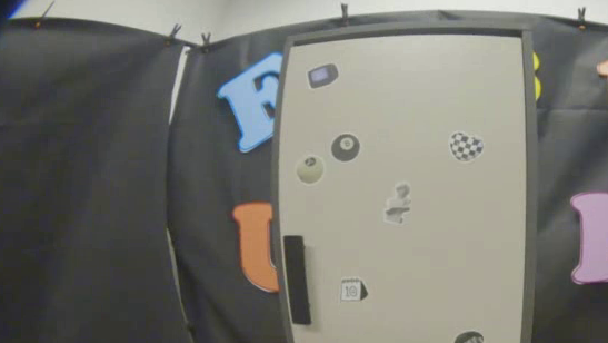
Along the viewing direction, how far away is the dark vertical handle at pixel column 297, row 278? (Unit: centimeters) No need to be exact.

Measured from the camera, the dark vertical handle at pixel column 297, row 278 is 56 centimeters away.

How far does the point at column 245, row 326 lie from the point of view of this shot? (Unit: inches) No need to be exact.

The point at column 245, row 326 sits 49 inches from the camera.

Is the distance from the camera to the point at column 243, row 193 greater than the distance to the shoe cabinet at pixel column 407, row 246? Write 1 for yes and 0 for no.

1

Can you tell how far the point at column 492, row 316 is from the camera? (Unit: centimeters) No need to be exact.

Looking through the camera, the point at column 492, row 316 is about 44 centimeters away.

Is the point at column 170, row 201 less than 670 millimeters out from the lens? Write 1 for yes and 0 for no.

0

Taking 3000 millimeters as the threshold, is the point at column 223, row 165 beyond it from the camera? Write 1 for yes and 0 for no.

0

